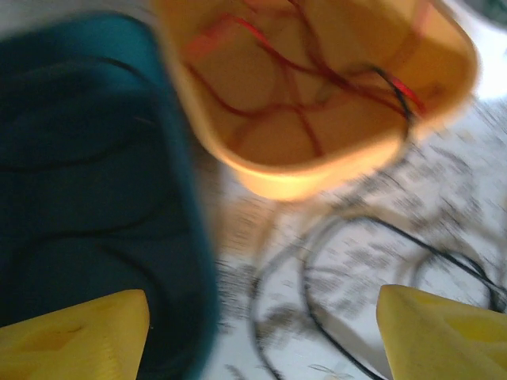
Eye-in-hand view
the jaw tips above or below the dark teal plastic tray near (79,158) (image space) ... Below.
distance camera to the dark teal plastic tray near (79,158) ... 23.3 cm.
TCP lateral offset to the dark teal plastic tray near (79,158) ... Left: 13.7 cm.
